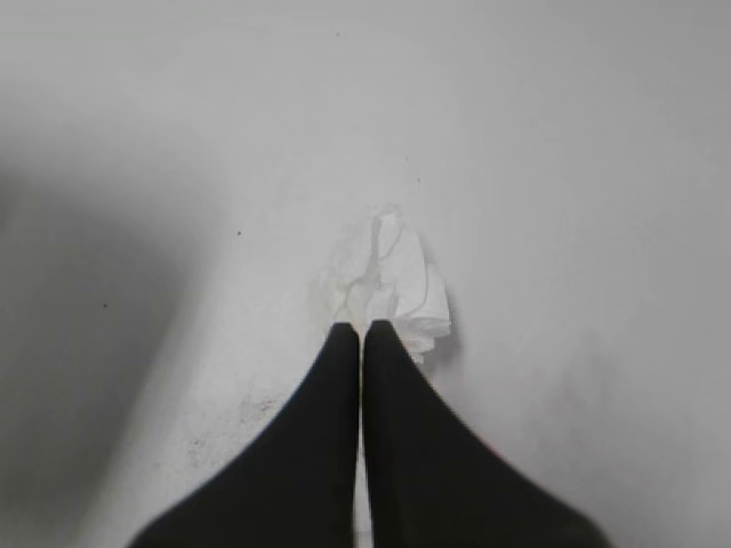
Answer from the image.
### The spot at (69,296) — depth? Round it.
20 centimetres

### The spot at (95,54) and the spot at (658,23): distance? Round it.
23 centimetres

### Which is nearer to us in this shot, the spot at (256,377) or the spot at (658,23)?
the spot at (256,377)

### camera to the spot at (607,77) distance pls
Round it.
22 centimetres

